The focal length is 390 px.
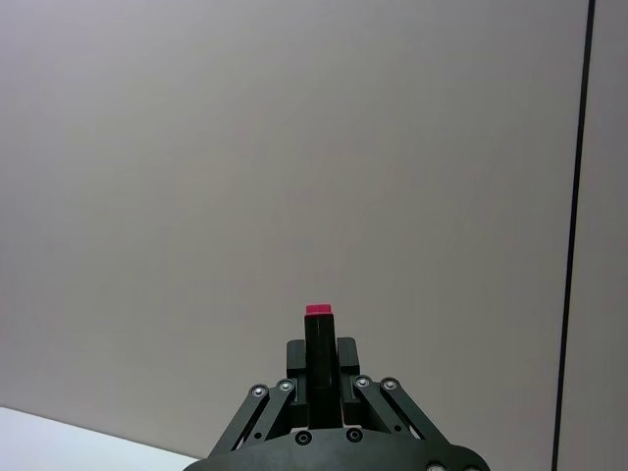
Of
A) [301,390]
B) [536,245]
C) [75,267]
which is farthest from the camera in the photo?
[75,267]

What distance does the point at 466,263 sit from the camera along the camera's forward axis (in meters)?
0.393

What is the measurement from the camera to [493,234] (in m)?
0.380

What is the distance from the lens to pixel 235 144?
44.6 cm

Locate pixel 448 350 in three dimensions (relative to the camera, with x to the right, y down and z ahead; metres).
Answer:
(0.143, 0.125, 0.414)

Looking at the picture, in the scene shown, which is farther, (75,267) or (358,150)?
(75,267)

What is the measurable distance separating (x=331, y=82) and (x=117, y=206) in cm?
32.0

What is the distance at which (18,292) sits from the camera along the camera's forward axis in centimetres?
59.0

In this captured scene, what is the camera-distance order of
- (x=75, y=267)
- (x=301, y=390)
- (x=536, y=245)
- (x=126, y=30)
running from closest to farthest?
1. (x=301, y=390)
2. (x=536, y=245)
3. (x=126, y=30)
4. (x=75, y=267)

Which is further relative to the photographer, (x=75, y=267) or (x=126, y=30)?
(x=75, y=267)

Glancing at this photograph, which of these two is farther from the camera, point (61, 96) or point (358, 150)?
point (61, 96)

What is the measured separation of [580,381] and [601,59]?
303 mm

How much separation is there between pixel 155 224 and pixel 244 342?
19.2 cm

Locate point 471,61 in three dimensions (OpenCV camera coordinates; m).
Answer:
(0.146, -0.164, 0.360)

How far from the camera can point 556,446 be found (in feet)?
1.310

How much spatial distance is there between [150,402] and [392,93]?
0.531 metres

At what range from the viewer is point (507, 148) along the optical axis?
362 mm

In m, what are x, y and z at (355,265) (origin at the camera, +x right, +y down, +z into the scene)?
(0.044, 0.033, 0.429)

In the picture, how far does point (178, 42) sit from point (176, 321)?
348 millimetres

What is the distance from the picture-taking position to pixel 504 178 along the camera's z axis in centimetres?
36.8

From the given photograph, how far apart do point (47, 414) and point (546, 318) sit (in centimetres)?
74.2

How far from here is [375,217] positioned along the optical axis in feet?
1.352

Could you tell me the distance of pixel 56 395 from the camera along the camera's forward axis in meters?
0.614
